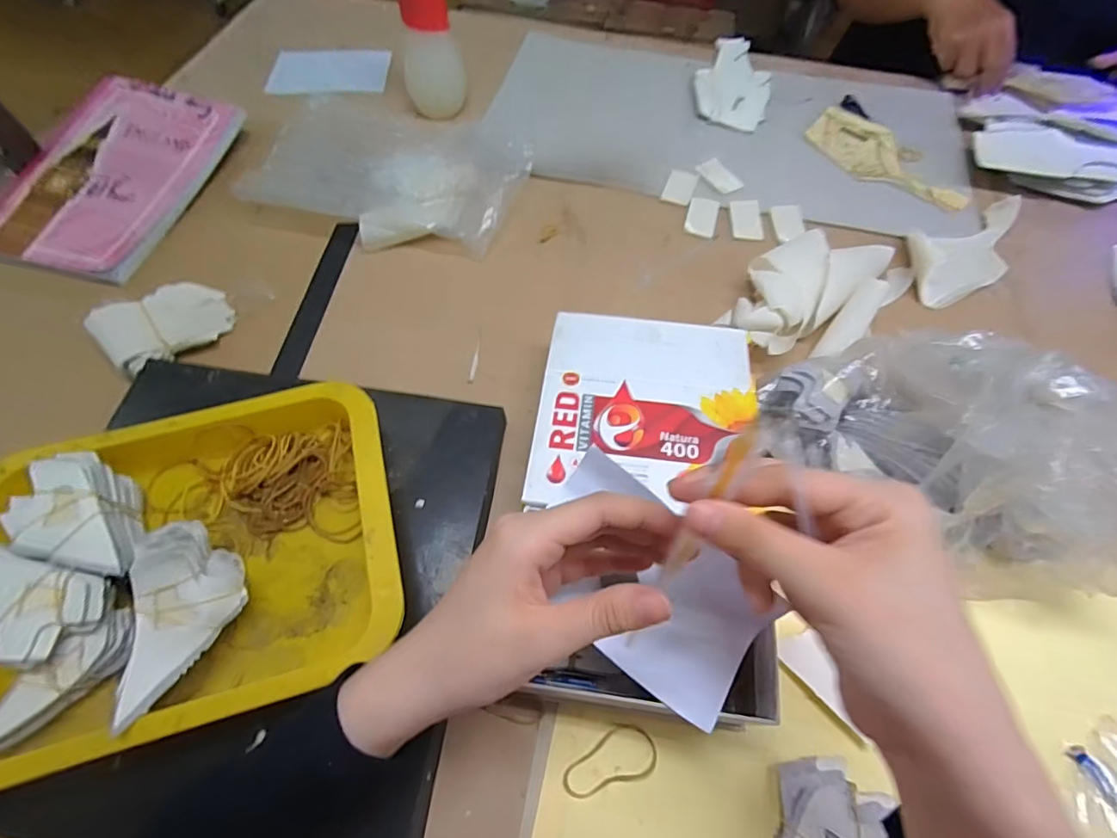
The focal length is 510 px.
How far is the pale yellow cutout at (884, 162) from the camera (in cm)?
60.5
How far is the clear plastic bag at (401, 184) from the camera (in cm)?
56.0
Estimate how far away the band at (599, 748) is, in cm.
31.4
